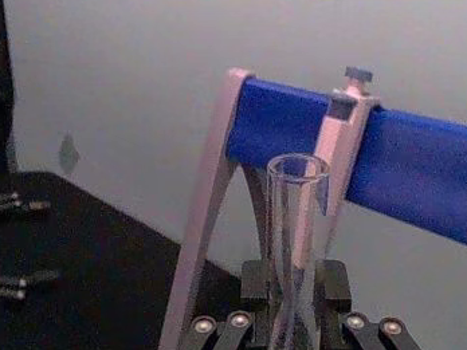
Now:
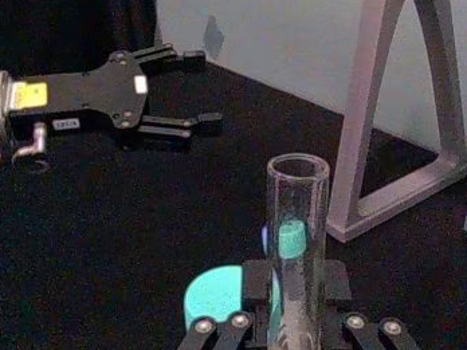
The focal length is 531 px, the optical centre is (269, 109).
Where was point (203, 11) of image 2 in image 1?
[60, 128]
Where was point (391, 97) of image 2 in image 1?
[228, 237]
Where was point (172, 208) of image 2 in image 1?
out of view
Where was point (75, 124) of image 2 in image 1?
out of view
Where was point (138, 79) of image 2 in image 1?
out of view
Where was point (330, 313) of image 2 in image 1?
on the gripper
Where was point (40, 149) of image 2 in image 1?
out of view
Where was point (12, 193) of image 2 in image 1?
out of view
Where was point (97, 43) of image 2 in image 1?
out of view
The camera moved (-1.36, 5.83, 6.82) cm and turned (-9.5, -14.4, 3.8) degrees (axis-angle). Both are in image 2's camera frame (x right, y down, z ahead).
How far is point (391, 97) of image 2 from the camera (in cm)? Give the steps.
Same point in image 1: (228, 237)
Lens distortion: small
Corrected for the turn = (228, 237) rotated by (9.5, 14.4, -3.8) degrees = (368, 145)
Disparity in y = 145 − 97 = 48 px
Pixels from centre = 145 − 109 = 36 px
Depth = (focal length × move down − pixels from centre × move ahead) / disparity = (531 × 5.83 − 36 × 6.82) / 48 = (3095.73 − 245.52) / 48 = 2850.21 / 48 = 59.4 cm
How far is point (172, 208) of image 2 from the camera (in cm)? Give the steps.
Same point in image 1: out of view, so can't triangulate
Depth ≈ 47.4 cm
